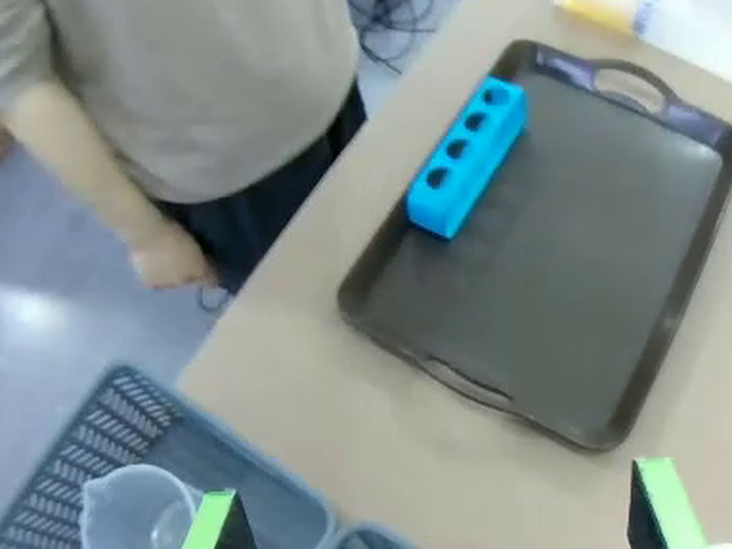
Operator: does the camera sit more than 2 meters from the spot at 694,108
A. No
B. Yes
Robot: A
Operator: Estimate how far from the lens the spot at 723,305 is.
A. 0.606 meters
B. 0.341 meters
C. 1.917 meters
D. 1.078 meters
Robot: A
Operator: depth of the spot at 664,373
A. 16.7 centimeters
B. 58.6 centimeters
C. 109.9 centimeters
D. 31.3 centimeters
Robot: B
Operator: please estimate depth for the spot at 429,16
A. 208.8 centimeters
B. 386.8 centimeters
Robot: A
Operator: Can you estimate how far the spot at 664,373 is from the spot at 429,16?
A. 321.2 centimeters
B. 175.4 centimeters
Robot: B
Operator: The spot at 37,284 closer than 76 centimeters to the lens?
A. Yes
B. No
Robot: B
